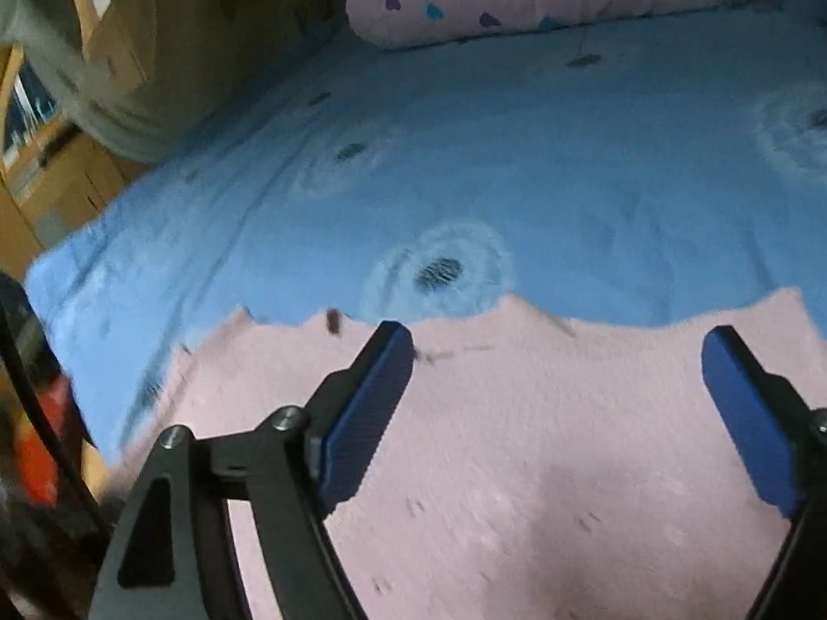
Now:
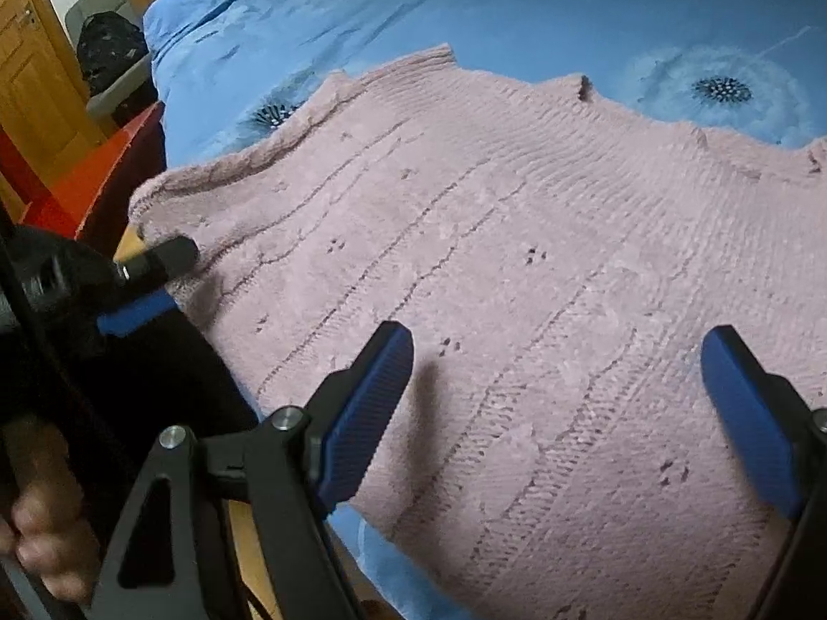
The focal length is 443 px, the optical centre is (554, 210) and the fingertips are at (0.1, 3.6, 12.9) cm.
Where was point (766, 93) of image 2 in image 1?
[473, 260]
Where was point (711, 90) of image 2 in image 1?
[427, 278]
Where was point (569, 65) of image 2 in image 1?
[326, 292]
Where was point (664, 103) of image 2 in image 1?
[395, 305]
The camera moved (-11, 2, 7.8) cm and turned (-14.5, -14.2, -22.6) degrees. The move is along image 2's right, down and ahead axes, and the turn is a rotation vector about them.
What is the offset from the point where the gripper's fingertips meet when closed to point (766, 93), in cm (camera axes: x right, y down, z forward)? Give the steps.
Same point in image 1: (473, 260)
Lens distortion: too large to triangulate
Depth ~ 26.0 cm
Right of the camera ~ 13.9 cm
Down from the camera ~ -7.7 cm
From the fingertips = (right, down, depth) - fingertips = (13.9, -7.7, 26.0) - (0.1, 3.6, 12.9) = (13.8, -11.3, 13.1) cm
If I closed now, would that point be between the fingertips? no
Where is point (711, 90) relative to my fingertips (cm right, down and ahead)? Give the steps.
Same point in image 1: (427, 278)
Lens distortion: too large to triangulate
Depth ~ 26.5 cm
Right of the camera ~ 10.1 cm
Down from the camera ~ -7.7 cm
From the fingertips = (right, down, depth) - fingertips = (10.1, -7.7, 26.5) - (0.1, 3.6, 12.9) = (10.0, -11.3, 13.6) cm
If I closed now, would that point be between the fingertips? no
